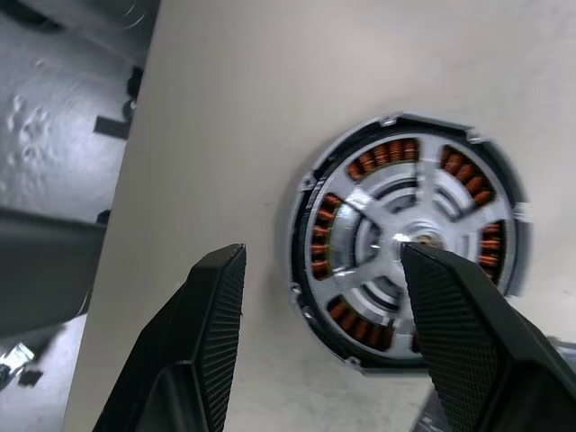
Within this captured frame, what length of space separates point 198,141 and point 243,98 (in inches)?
0.92

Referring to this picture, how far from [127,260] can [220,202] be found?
0.131ft

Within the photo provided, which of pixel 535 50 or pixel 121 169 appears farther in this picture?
pixel 535 50

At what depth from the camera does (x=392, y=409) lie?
15.0cm

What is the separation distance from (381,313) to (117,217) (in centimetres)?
10.4

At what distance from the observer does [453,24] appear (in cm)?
14.7

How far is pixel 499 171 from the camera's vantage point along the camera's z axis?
0.435 ft

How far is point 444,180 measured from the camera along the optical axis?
132mm

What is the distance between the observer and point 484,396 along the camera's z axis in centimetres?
6.2

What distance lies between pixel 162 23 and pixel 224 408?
0.413 ft

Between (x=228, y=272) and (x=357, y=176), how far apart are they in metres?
0.070

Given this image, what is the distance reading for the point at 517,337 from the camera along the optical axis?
6.1cm

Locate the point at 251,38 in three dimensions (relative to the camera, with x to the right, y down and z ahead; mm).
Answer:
(-12, -67, 132)

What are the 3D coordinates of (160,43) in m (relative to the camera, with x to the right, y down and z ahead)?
(-0.044, -0.063, 0.127)

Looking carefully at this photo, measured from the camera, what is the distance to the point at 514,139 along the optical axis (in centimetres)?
15.1

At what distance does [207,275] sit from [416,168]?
0.297 feet

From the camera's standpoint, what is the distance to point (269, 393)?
13.8 centimetres

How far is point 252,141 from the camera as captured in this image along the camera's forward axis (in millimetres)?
133

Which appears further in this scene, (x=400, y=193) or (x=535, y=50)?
(x=535, y=50)

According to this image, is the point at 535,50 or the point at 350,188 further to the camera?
the point at 535,50

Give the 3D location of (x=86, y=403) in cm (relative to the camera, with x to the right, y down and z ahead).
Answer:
(-7.5, 7.1, 13.4)
